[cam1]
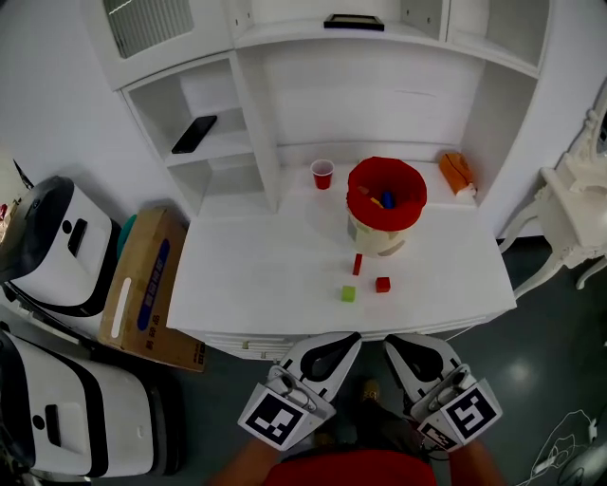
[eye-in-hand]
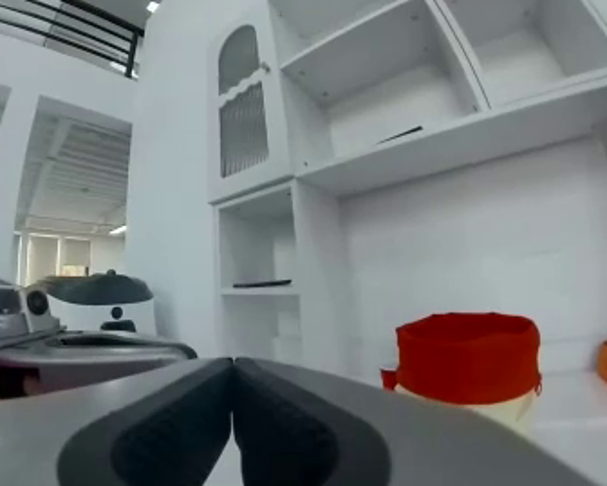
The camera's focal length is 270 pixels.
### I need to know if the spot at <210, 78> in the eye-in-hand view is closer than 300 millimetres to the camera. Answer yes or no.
no

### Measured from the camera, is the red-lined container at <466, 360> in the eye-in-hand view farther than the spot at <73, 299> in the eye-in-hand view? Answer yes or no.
no

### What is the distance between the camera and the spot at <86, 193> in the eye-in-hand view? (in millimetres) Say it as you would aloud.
two thousand nine hundred fifty-six millimetres

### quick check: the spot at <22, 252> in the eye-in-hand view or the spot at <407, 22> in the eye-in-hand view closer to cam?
the spot at <407, 22> in the eye-in-hand view

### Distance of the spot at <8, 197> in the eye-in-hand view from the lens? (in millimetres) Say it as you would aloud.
nine hundred seventy-seven millimetres

